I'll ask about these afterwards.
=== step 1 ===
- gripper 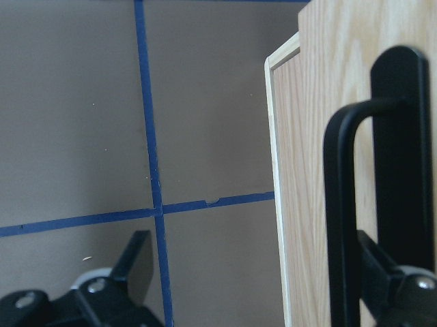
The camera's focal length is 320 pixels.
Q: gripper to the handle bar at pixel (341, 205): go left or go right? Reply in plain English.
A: I'd say right.
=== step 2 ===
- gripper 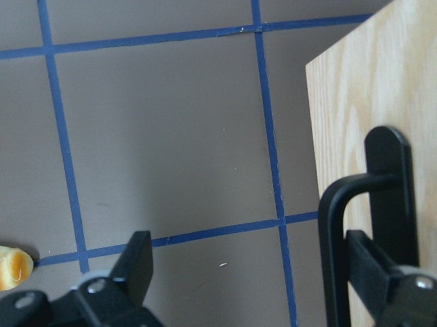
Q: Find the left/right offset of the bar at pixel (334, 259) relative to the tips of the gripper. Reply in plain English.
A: About 3.7 cm right, I think.
